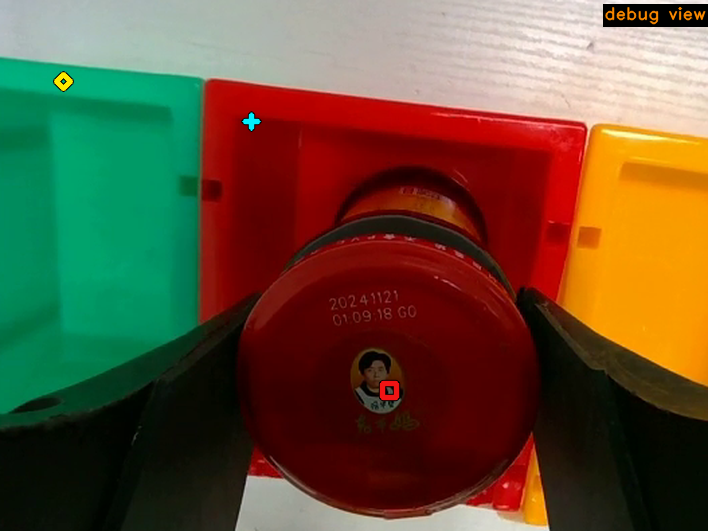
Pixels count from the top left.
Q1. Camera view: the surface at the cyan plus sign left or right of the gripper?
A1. Relative to the gripper, the surface at the cyan plus sign is on the left.

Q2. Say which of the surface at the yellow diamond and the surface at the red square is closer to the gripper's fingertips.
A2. Comparing the surface at the yellow diamond with the surface at the red square, the fingertips are nearer to the surface at the red square.

